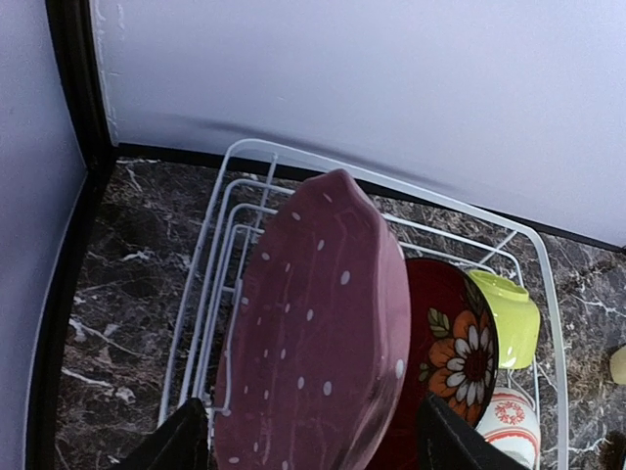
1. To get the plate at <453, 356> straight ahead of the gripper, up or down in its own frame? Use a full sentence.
In the end effector's frame, pointing straight at the plate at <453, 356> requires the gripper to move down.
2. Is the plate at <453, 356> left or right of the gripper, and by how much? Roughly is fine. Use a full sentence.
Laterally, the plate at <453, 356> lies away from the gripper tips by 9 cm to the right.
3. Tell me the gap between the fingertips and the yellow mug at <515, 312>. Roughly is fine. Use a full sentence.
The Euclidean distance from the gripper fingertips to the yellow mug at <515, 312> is 20 cm.
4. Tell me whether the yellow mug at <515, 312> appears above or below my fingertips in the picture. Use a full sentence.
In the picture, the yellow mug at <515, 312> is above the fingertips.
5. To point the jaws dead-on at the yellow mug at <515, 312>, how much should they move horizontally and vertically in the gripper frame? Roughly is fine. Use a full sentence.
The alignment correction needed for the yellow mug at <515, 312> in the gripper frame is 16 cm to the right and 6 cm down.
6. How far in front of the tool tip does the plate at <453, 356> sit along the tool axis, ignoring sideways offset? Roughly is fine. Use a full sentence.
The axial distance from the jaws to the plate at <453, 356> is 8 cm.
